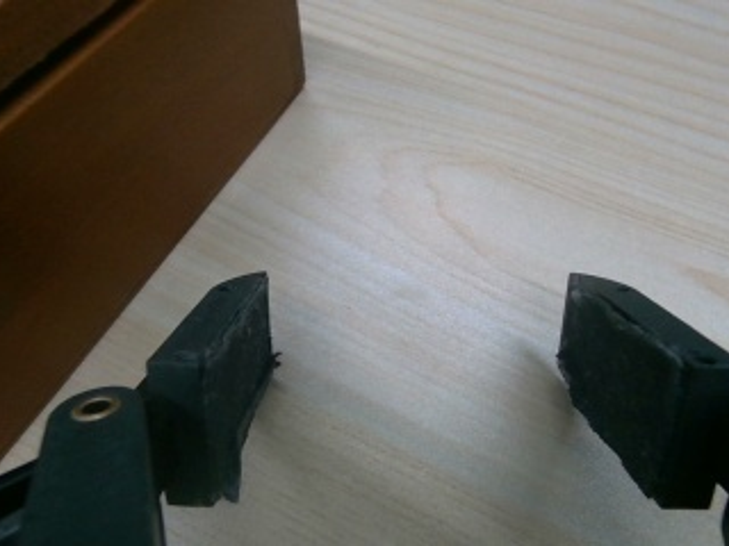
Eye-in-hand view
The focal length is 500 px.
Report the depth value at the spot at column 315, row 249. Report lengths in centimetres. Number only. 12.3
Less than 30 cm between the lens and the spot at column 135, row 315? yes
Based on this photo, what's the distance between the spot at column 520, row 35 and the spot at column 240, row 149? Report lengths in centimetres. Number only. 10.2
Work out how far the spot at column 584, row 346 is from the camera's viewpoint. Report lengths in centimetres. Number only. 8.3
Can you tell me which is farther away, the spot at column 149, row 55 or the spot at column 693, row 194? spot at column 693, row 194
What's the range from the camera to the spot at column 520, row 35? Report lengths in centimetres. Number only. 16.3
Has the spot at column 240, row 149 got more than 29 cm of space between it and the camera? no
